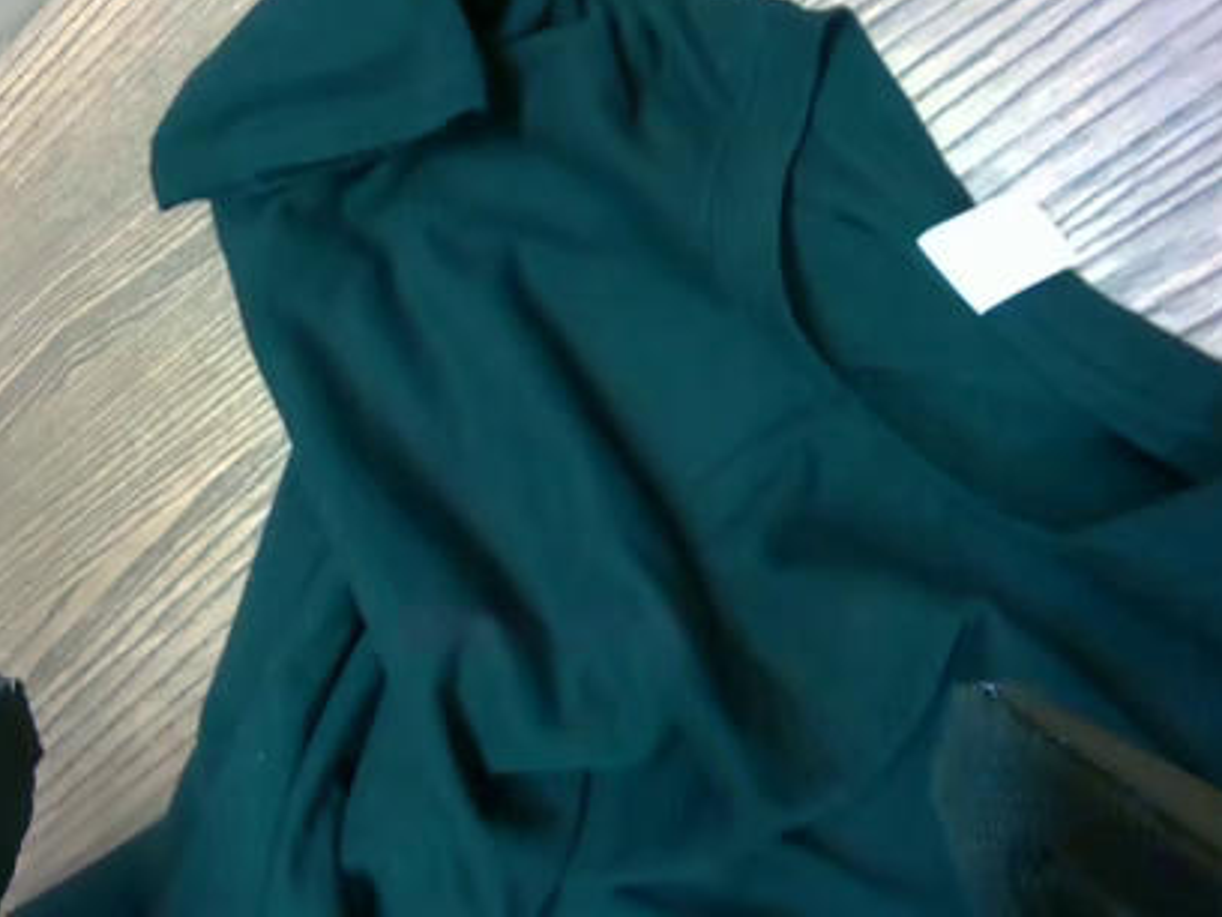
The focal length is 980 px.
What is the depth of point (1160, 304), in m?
0.270
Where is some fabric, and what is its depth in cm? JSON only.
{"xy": [711, 498], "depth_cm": 30.9}
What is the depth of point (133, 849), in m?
0.366
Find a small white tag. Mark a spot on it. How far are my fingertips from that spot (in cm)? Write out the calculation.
Where the fingertips would meet: pixel (483, 730), depth: about 9.5 cm
Small white tag: pixel (995, 247), depth: about 28.7 cm
Ahead = object depth - fingertip depth = 28.7 - 9.5 = 19.2 cm
Right of the fingertips: about 15.2 cm
Down from the fingertips: about -7.2 cm
Total distance = sqrt(ahead^2 + right^2 + down^2) = sqrt(19.2^2 + 15.2^2 + (-7.2)^2) = 25.5 cm
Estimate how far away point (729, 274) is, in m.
0.315
